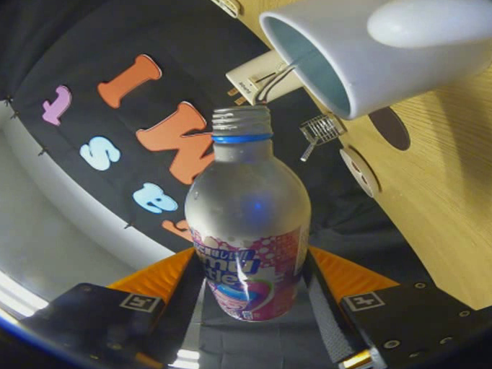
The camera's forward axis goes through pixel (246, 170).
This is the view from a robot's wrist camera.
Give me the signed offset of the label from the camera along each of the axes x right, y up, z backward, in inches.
[0.1, -2.1, -4.1]
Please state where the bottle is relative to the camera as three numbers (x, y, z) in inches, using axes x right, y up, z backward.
[0.0, -0.6, -3.9]
